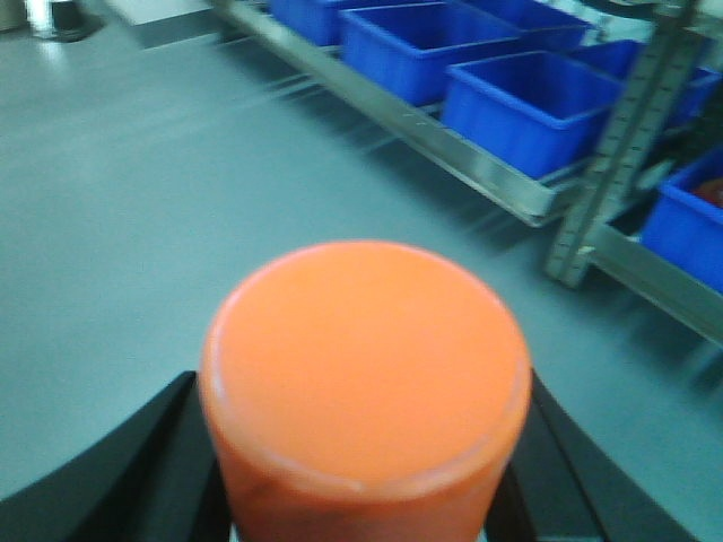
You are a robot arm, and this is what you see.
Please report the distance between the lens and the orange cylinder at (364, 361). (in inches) 3.5
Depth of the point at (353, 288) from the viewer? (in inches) 3.9
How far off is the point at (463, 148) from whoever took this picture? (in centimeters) 147.5
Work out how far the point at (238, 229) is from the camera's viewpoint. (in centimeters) 169.6
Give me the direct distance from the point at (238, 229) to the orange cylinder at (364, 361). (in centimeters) 164.2
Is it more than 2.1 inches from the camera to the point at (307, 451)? yes
